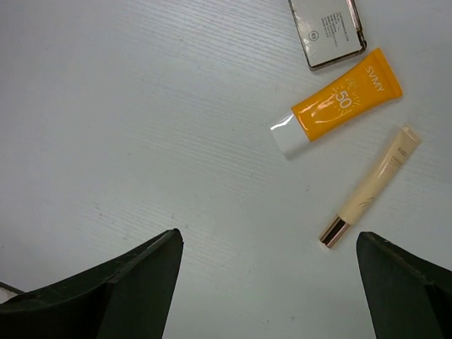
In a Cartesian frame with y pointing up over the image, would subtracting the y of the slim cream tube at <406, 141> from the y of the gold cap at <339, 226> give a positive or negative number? Negative.
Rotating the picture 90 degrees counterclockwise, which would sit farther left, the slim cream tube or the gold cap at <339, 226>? The slim cream tube.
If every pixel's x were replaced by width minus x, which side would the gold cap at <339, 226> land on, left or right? Left.
